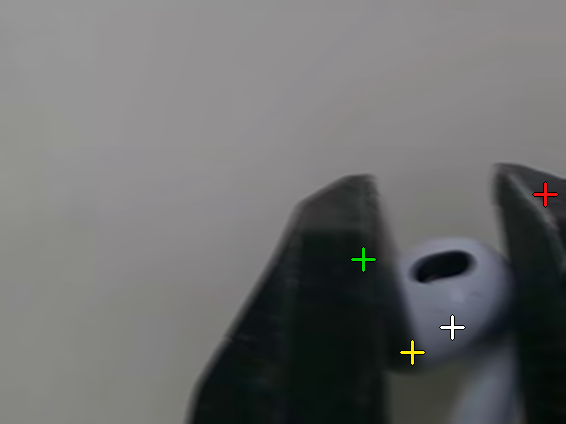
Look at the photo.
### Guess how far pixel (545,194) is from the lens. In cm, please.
8.2

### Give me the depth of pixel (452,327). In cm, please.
8.4

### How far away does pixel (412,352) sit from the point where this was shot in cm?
8.4

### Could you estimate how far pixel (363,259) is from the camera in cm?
7.5

